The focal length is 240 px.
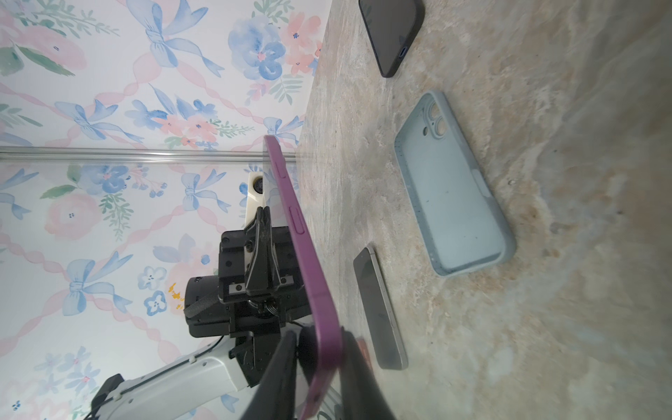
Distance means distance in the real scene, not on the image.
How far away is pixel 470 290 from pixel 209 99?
2.529ft

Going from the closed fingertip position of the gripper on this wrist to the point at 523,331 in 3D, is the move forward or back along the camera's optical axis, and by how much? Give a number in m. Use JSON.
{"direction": "forward", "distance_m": 0.060}

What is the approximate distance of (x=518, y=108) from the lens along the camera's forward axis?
0.152 meters

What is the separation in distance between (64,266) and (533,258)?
1.022 meters

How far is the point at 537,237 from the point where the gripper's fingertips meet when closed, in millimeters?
149

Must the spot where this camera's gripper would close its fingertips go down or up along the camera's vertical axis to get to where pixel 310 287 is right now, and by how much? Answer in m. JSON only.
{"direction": "up", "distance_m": 0.023}

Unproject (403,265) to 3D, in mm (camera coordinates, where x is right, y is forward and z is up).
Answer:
(100, 278, -61)

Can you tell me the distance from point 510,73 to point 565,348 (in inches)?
6.32

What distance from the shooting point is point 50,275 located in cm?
66.2

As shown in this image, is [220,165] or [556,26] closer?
[556,26]

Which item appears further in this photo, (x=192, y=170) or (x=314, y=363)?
(x=192, y=170)

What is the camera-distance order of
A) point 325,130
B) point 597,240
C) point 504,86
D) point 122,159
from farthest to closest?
point 122,159
point 325,130
point 504,86
point 597,240

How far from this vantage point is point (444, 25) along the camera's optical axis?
0.683ft

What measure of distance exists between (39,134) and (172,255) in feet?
1.727

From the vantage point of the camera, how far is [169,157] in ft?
2.820

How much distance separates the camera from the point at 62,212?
72.5 centimetres

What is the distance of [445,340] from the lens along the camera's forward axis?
219 mm

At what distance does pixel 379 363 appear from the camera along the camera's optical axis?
323 millimetres

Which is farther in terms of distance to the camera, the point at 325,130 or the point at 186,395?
the point at 325,130

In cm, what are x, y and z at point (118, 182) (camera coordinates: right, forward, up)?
(-67.9, 80.0, 8.9)

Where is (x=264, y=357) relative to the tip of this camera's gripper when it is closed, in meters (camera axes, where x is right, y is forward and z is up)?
(-0.070, 0.216, -0.131)

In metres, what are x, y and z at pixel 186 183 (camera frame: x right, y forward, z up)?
(-0.480, 0.857, 0.093)

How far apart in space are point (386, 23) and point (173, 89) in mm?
623

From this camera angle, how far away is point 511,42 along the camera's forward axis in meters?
0.155

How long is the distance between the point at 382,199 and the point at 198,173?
78.5cm

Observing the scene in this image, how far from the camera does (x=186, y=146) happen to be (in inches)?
33.66

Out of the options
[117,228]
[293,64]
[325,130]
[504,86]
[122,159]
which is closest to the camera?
[504,86]
